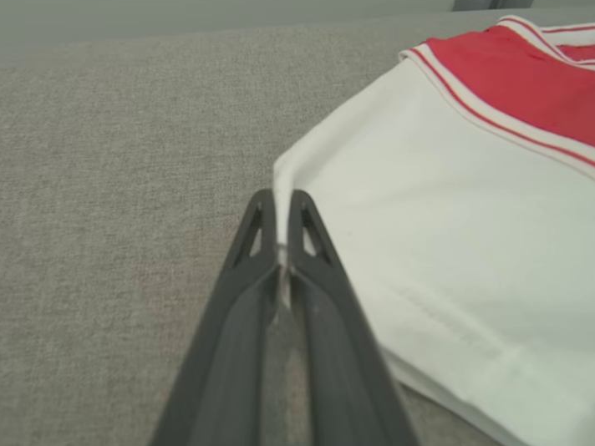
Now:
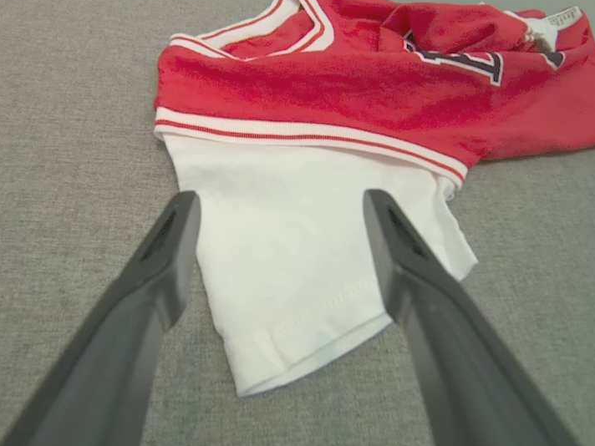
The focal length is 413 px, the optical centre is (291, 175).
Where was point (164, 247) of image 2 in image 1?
on the gripper
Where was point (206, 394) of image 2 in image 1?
out of view
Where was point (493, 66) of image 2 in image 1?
out of view
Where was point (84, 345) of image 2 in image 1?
on the gripper
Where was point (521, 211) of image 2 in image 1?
out of view
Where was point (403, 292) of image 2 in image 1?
on the gripper
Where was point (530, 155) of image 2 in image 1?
out of view
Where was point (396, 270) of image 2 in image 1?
on the gripper
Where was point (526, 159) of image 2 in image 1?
out of view
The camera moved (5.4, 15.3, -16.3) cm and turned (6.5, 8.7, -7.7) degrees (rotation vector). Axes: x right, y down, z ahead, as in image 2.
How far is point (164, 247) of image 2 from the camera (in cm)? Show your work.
In image 1: it moves with the camera, so can't triangulate
Depth by eye ~ 8.4 cm
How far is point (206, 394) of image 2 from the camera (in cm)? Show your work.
In image 1: out of view, so can't triangulate
Depth by eye ~ 14.0 cm
